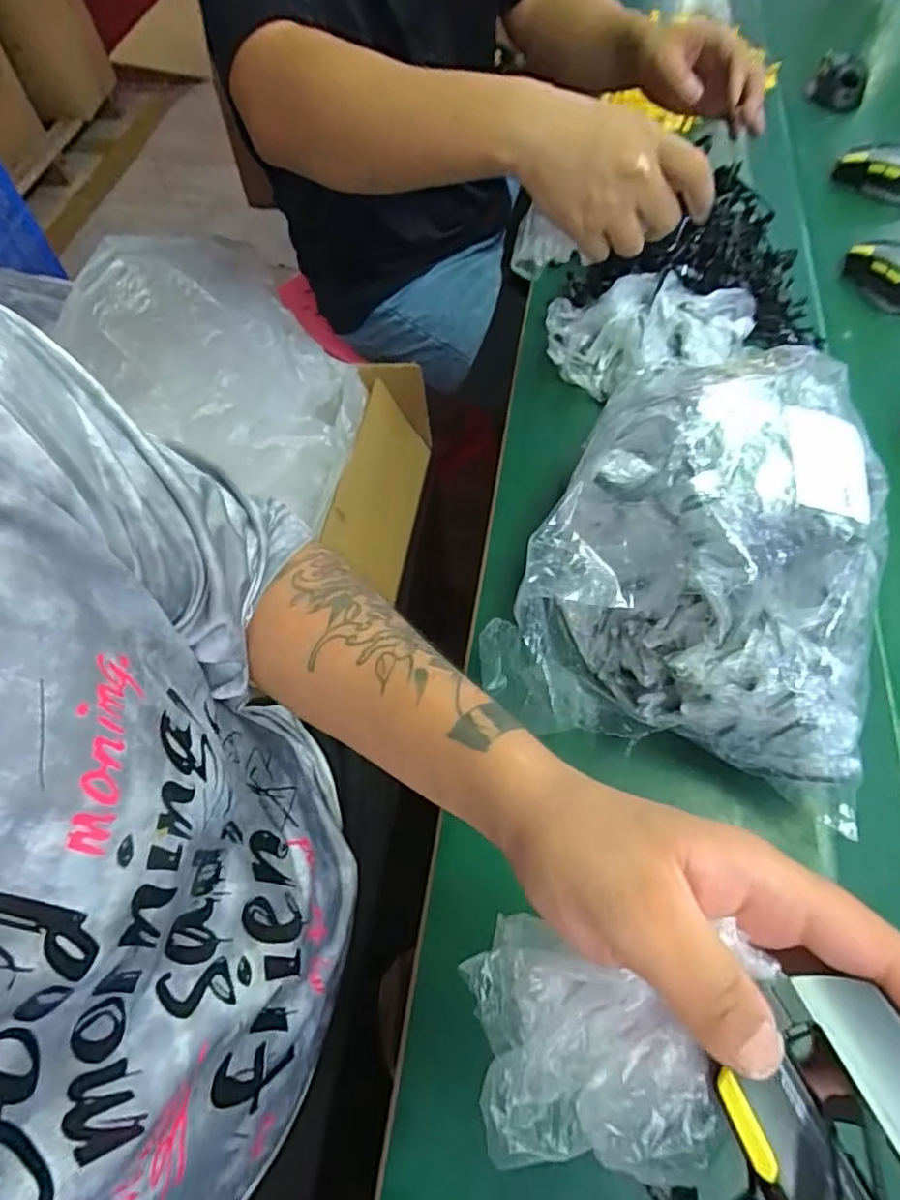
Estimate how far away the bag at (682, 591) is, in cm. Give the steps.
Opposite edges: (829, 356), (832, 829)
Real span ~ 31.8 cm
Span in the image = sqrt((832 - 829)**2 + (829 - 356)**2) = 473 px
Focal length ~ 600 px
Depth = focal length * real span / span in the image = 600 * 31.8 / 473 = 40.3 cm
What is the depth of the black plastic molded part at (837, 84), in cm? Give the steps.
Opposite edges: (807, 86), (867, 86)
Real span ~ 7.5 cm
Span in the image = 867 - 807 = 60 px
Depth = focal length * real span / span in the image = 600 * 7.5 / 60 = 75.0 cm
